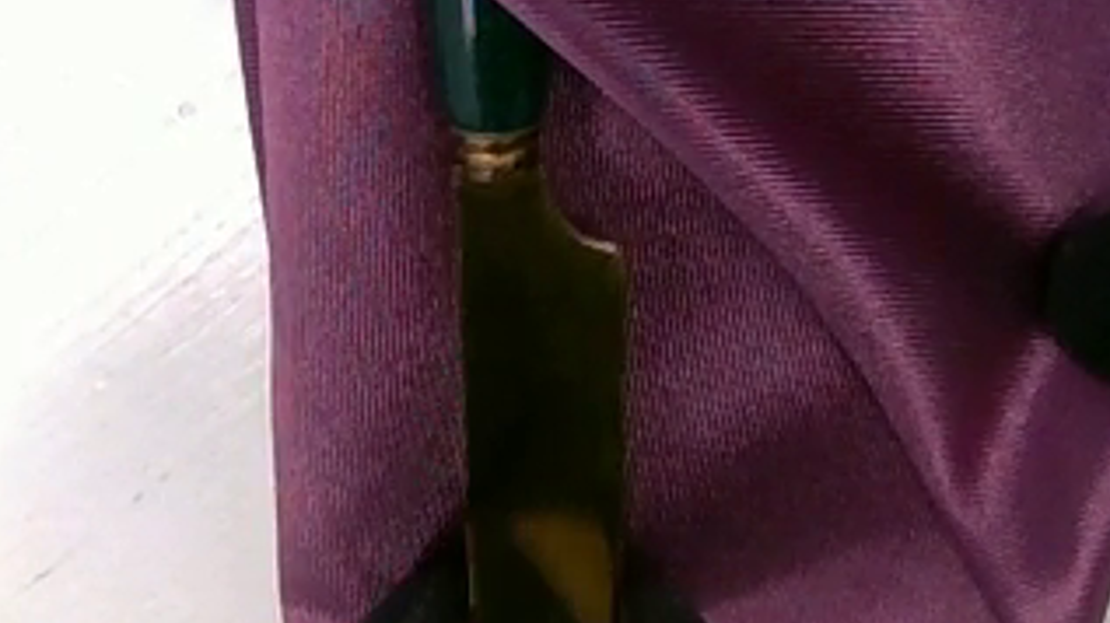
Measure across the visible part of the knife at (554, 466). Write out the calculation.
True span ≈ 1.6 cm
Endpoints: (470, 473), (624, 462)
Span in pixels = √((624 − 470)² + (473 − 462)²) = 154 px
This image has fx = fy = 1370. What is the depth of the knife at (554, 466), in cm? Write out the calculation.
Depth = focal length × true span ÷ span in pixels = 1370 × 1.6 ÷ 154 = 14.2 cm
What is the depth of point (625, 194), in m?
0.130
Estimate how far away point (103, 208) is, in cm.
14.5
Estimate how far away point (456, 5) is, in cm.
11.6
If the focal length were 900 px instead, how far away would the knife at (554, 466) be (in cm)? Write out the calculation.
Depth = focal length × true span ÷ span in pixels = 900 × 1.6 ÷ 154 = 9.4 cm
